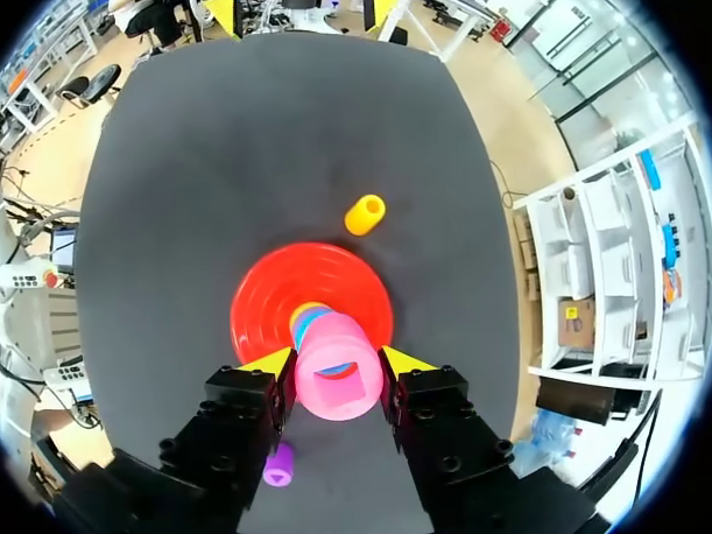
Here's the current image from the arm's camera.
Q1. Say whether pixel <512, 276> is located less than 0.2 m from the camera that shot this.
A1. Nope.

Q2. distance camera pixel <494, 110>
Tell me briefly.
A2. 1.521 m from the camera.

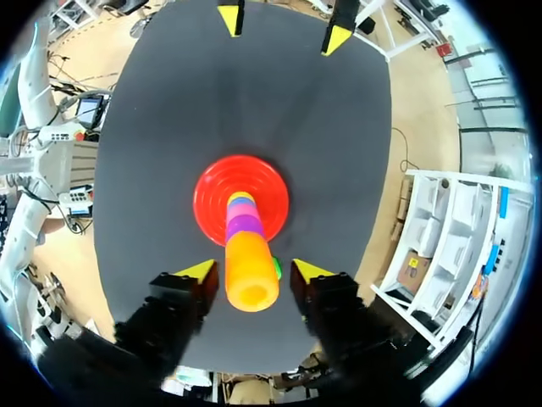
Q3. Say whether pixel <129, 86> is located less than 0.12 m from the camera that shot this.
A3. Nope.

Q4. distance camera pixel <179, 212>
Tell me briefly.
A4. 0.318 m from the camera.

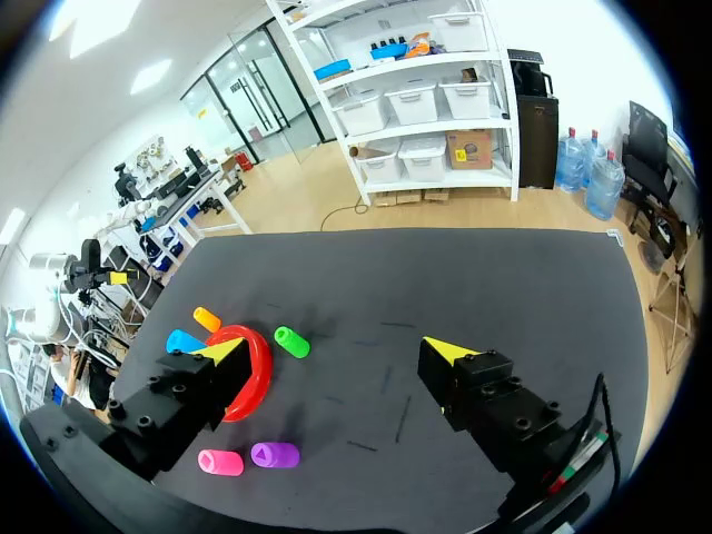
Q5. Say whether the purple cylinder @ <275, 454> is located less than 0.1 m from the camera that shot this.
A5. Nope.

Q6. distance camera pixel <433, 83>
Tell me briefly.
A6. 0.991 m from the camera.

